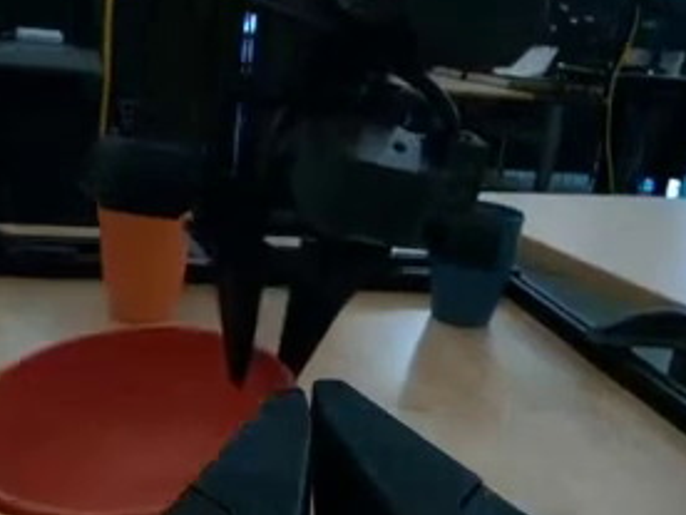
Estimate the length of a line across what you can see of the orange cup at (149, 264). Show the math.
True size ≈ 6.7 cm
Endpoints: (103, 264), (185, 264)
Size in pixels = 185 − 103 = 82 px
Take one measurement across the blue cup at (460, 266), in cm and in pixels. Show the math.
True size ≈ 7.0 cm
Endpoints: (431, 266), (513, 266)
Size in pixels = 513 − 431 = 82 px
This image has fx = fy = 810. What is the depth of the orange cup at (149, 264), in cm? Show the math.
Distance from the camera = focal length × true size / size in pixels = 810 × 6.7 / 82 = 66.2 cm
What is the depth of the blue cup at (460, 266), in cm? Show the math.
Distance from the camera = focal length × true size / size in pixels = 810 × 7.0 / 82 = 69.1 cm
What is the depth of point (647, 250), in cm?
102.5
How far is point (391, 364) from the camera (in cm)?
62.6
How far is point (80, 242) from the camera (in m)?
0.81
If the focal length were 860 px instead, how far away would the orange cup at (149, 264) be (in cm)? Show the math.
Distance from the camera = focal length × true size / size in pixels = 860 × 6.7 / 82 = 70.3 cm
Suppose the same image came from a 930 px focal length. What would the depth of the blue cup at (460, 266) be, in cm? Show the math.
Distance from the camera = focal length × true size / size in pixels = 930 × 7.0 / 82 = 79.4 cm
